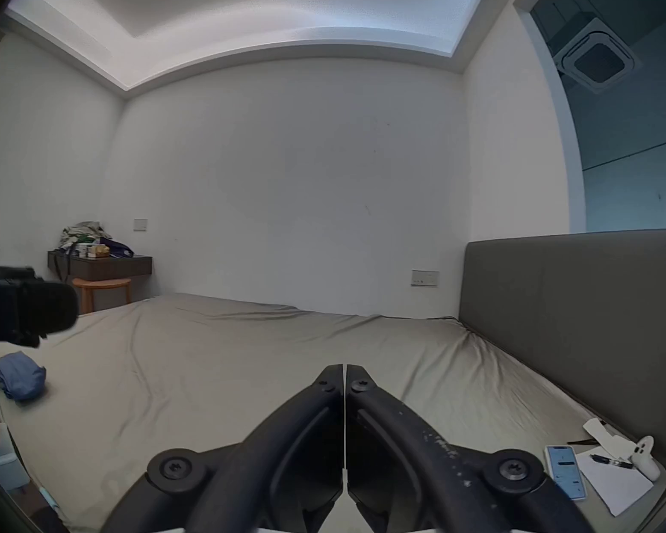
The 3D distance between the surface at (319, 142) and the surface at (501, 203) comes to 45.6 inches.
The distance from the surface at (153, 390) to the surface at (472, 295) is 57.5 inches.
The nearer to the camera, of the surface at (472, 295) and the surface at (440, 184), is the surface at (472, 295).
